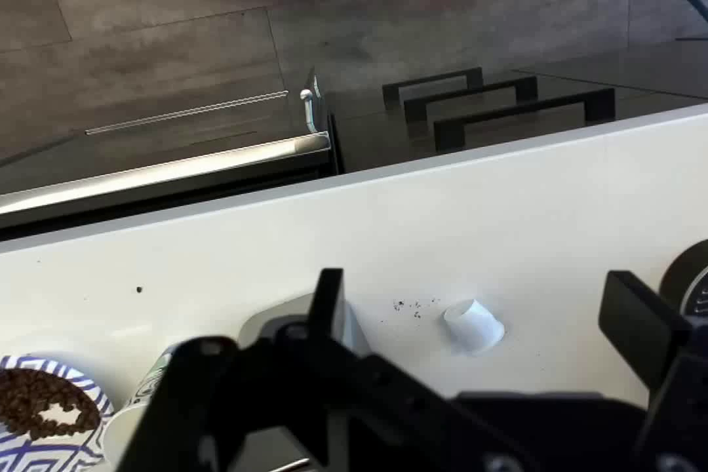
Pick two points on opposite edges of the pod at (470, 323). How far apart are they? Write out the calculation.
Real size ≈ 5.6 cm
Opposite edges: (460, 302), (485, 350)
Size in the image = √((485 - 460)² + (350 - 302)²) = 54 px
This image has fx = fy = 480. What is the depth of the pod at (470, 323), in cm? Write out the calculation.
Depth = focal length · real size / size in the image = 480 · 5.6 / 54 = 49.8 cm
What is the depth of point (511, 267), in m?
0.502
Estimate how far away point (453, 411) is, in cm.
8.1
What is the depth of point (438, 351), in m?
0.532
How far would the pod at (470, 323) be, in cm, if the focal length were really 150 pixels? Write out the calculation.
Depth = focal length · real size / size in the image = 150 · 5.6 / 54 = 15.6 cm
